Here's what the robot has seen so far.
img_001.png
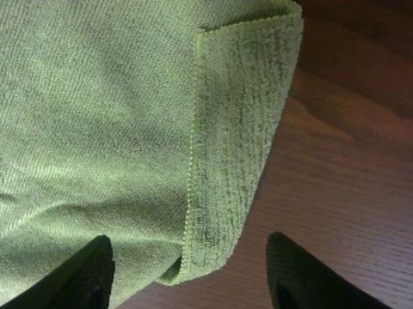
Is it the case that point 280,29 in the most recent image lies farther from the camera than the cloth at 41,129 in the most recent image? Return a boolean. False
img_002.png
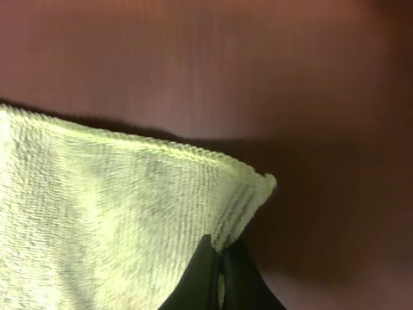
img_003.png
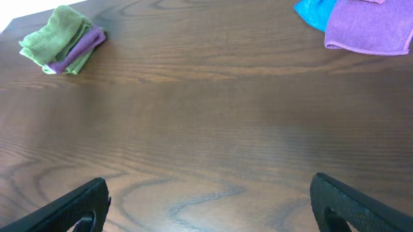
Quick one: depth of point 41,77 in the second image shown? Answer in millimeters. 113mm.
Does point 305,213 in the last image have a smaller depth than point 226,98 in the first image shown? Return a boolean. False
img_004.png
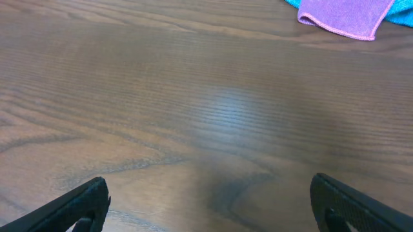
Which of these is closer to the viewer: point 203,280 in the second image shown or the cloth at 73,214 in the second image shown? Point 203,280 in the second image shown.
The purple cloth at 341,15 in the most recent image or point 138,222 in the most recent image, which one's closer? Point 138,222 in the most recent image.
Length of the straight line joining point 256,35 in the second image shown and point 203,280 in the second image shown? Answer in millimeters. 79mm.
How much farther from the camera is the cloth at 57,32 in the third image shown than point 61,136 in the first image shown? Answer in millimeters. 329mm.
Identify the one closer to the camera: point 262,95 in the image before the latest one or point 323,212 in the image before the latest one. Point 323,212 in the image before the latest one.
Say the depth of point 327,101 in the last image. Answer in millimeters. 225mm.
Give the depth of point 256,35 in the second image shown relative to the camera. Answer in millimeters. 96mm.
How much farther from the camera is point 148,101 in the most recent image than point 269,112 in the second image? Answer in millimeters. 135mm.
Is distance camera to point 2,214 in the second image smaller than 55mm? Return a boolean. False
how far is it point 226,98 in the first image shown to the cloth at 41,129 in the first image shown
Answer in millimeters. 106mm.
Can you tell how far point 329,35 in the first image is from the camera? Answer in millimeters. 142mm.
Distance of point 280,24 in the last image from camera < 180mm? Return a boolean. False
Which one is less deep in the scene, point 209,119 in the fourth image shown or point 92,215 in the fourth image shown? Point 92,215 in the fourth image shown.
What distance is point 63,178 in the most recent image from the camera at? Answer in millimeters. 190mm.
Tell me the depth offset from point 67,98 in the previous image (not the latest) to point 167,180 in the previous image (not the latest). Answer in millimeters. -171mm.
